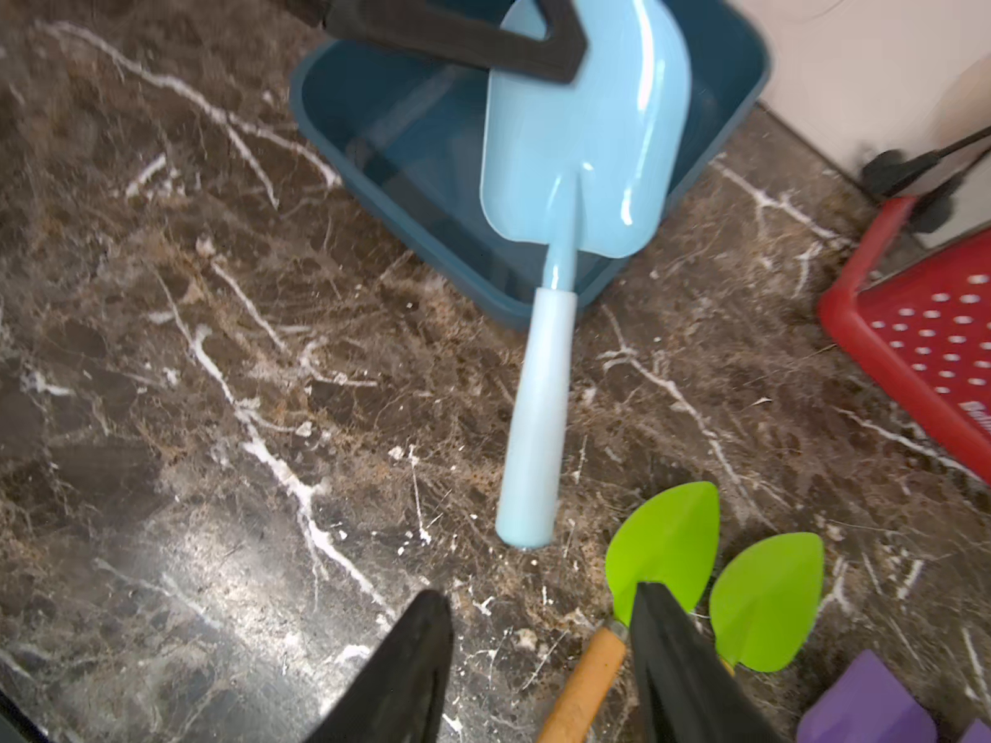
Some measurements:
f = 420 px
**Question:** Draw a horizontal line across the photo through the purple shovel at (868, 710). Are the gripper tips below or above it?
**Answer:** In the photo, the gripper tips are above the purple shovel at (868, 710).

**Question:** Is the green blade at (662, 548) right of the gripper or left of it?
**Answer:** Confirmed: right.

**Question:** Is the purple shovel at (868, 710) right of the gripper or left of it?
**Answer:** Confirmed: right.

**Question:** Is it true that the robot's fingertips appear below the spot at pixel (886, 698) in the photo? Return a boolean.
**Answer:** False.

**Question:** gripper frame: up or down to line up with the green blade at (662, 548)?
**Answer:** Shift down.

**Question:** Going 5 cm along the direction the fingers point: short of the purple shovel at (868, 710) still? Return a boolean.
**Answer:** true

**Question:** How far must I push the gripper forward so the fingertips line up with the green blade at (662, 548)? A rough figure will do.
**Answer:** 15 cm forward.

